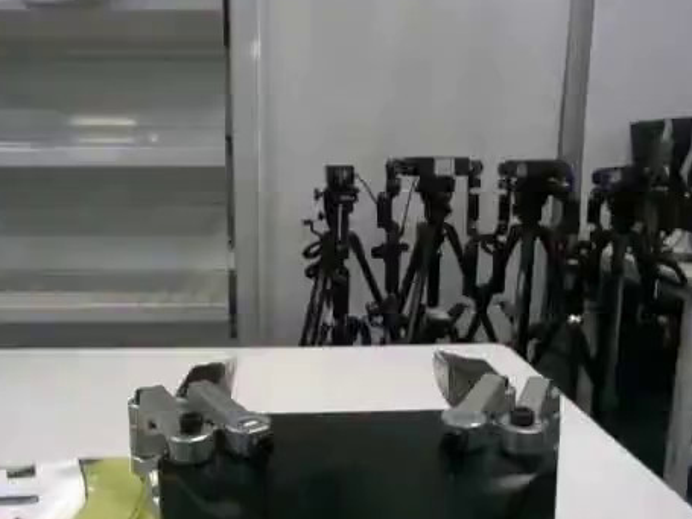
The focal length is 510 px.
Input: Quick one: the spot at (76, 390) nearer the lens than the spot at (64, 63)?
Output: yes
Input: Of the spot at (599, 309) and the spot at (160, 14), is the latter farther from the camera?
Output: no
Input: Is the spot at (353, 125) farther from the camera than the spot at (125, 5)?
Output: yes
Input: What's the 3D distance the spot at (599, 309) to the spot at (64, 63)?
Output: 1.70 metres
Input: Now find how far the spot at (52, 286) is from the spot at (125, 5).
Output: 0.75 metres
